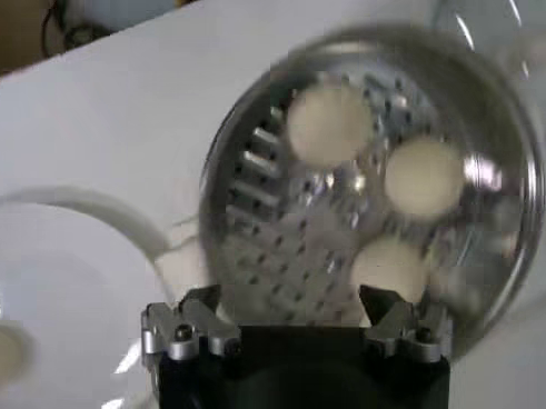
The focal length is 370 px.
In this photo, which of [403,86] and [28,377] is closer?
[403,86]

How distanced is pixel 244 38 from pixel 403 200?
0.917ft

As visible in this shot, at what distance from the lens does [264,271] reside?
35.1 centimetres

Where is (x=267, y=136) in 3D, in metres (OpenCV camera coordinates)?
(-0.005, -0.061, 0.327)

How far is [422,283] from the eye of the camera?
0.337m

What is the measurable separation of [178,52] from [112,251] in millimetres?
254

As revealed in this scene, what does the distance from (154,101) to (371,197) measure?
0.284 metres

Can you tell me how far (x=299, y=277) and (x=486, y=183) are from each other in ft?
0.681

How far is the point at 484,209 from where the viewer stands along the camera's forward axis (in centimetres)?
36.5

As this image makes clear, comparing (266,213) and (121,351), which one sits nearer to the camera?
(266,213)

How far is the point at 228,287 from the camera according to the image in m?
0.326

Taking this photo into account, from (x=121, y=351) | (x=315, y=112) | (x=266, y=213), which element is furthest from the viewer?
(x=121, y=351)

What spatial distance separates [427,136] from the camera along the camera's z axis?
354mm

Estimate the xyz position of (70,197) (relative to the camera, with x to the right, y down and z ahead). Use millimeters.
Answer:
(-248, -9, 444)

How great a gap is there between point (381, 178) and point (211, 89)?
239 mm

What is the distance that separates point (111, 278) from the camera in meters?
0.457

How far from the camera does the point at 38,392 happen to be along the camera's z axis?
47.1 centimetres

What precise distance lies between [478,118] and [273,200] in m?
0.208

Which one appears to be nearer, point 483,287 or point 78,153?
point 483,287

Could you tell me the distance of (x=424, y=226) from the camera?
37.2 centimetres

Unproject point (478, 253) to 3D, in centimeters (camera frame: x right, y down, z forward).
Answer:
(20.6, 5.0, 36.1)

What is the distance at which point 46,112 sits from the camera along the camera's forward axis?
42.5 centimetres

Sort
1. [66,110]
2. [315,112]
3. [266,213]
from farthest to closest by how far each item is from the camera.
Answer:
[66,110] → [266,213] → [315,112]
